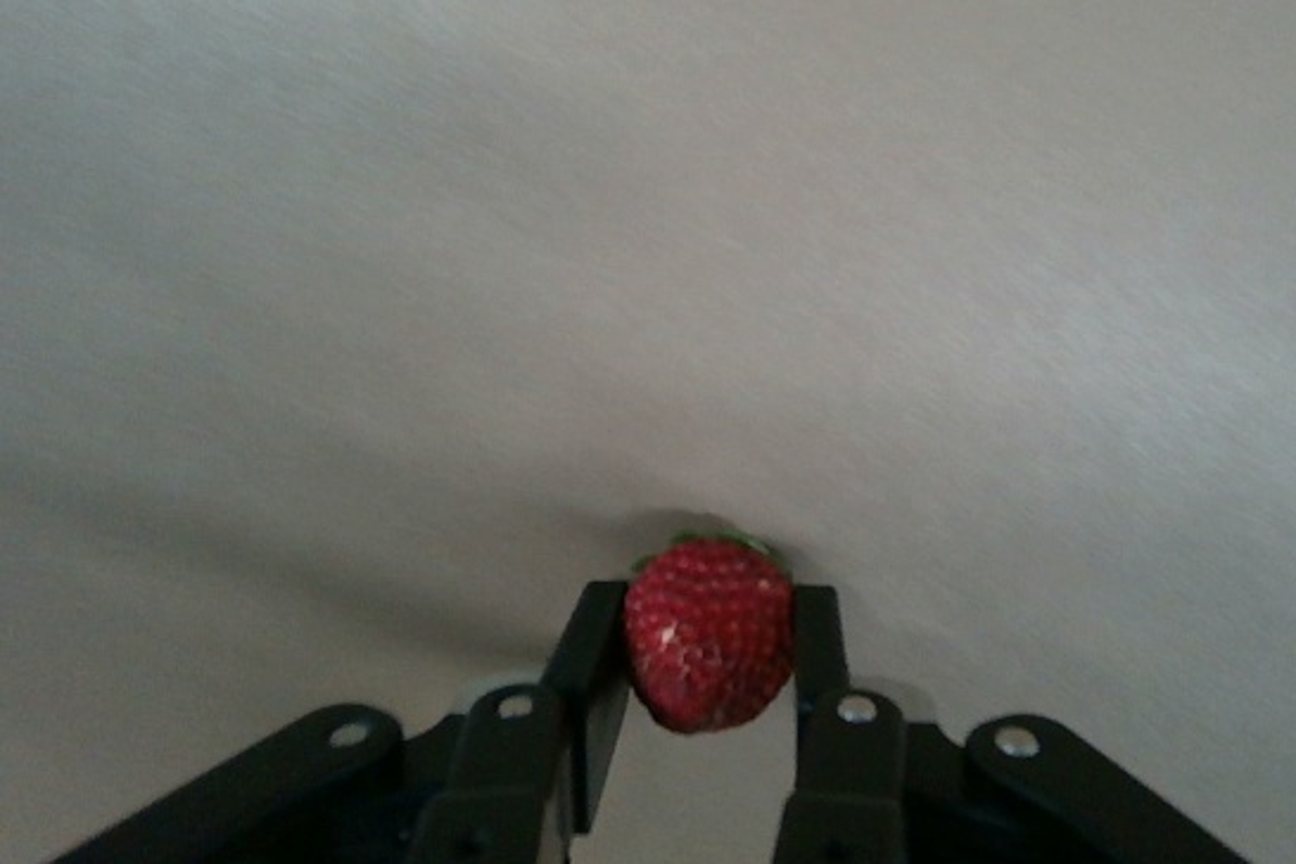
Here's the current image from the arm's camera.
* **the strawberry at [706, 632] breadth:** 2.7 centimeters
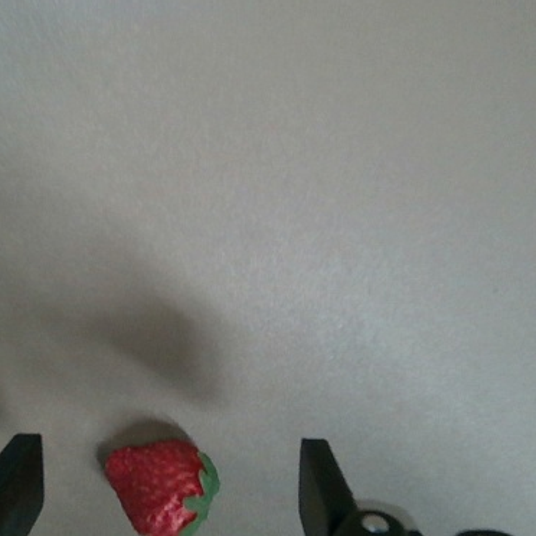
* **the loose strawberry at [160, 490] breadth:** 3.0 centimeters
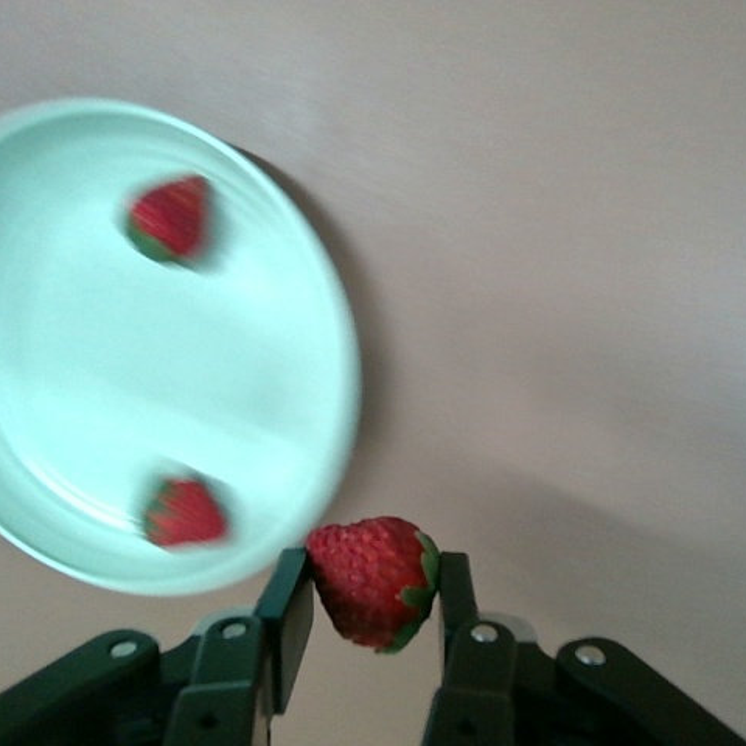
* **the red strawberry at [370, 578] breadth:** 2.9 centimeters
